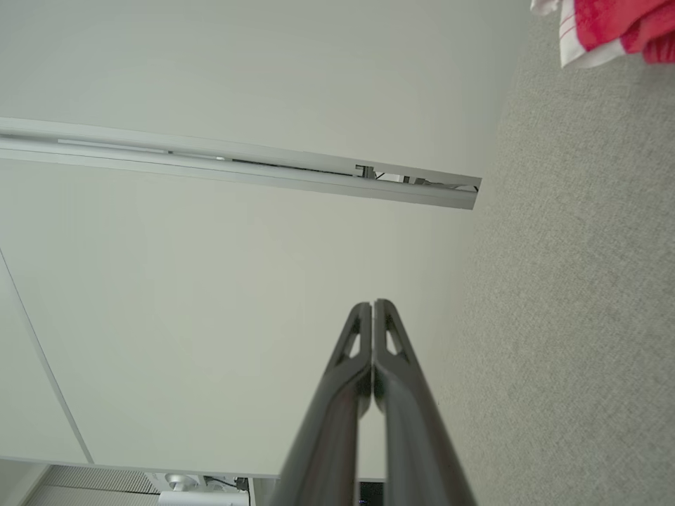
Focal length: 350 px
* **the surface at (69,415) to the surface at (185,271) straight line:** 54.5 centimetres
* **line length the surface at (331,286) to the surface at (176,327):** 36.2 centimetres
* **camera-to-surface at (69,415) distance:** 89.7 centimetres
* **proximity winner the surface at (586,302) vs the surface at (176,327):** The surface at (586,302)
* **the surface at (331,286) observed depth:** 76.7 centimetres
